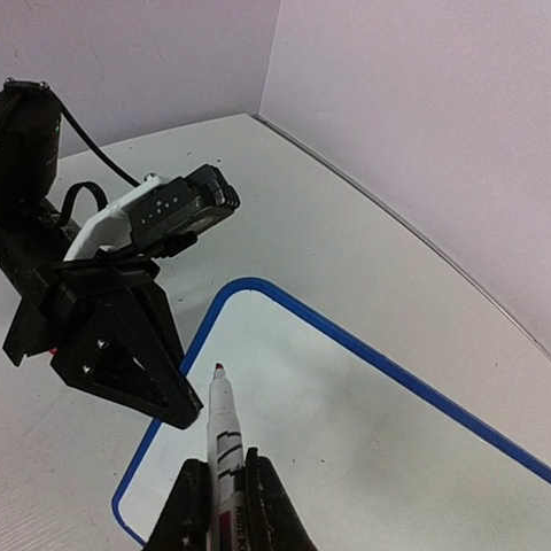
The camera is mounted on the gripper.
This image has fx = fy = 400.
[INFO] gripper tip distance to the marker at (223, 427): 0.014 metres
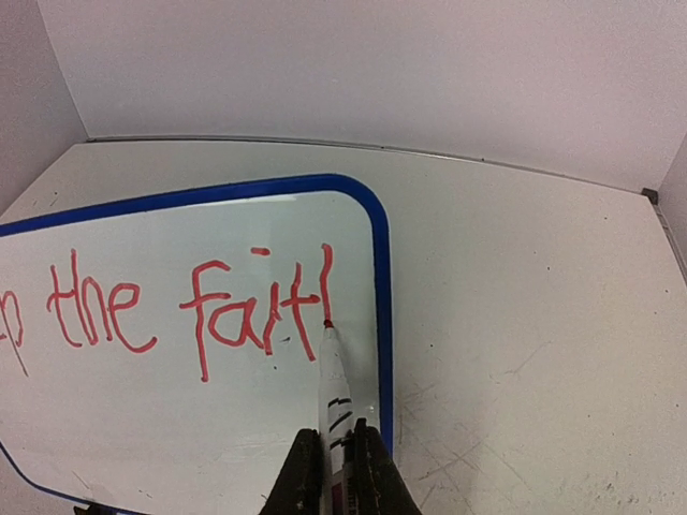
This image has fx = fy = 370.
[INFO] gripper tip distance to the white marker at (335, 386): 0.018 metres
